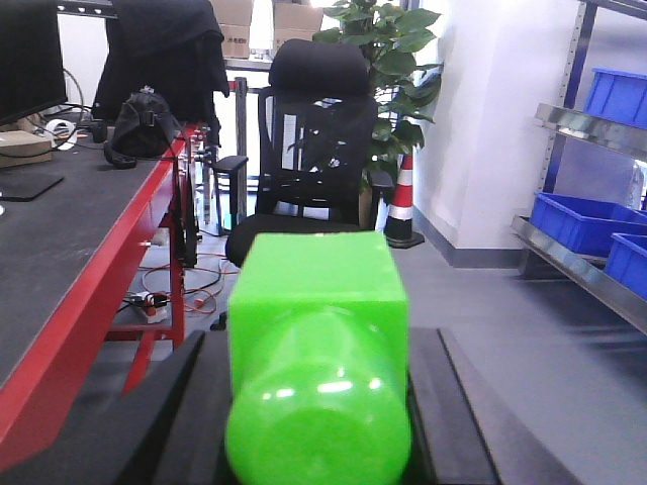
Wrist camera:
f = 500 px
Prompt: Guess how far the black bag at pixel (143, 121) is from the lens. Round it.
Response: That's 131 centimetres.

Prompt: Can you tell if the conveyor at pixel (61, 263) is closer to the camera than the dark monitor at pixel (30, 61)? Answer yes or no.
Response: Yes

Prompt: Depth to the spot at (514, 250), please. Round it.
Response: I'd estimate 247 centimetres.

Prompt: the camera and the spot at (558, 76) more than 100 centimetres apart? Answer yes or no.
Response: Yes

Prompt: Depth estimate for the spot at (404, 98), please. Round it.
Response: Roughly 270 centimetres from the viewpoint.

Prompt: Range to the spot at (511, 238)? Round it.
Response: Roughly 245 centimetres.

